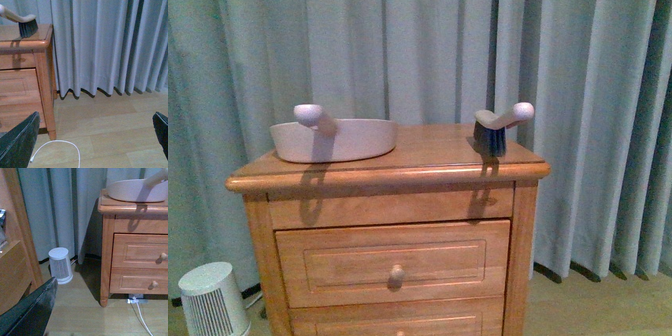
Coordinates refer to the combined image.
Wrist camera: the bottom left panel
can u tell if the dustpan near (139,189) is left or right of gripper
Options: left | right
right
by how far is the dustpan near (139,189) above or below the gripper axis in the wrist cam image
Options: up by 1in | down by 1in
up by 1in
Question for the scene: gripper goes 30in ahead in its facing direction — is the dustpan near (139,189) still beyond it?
Options: Yes | No
No
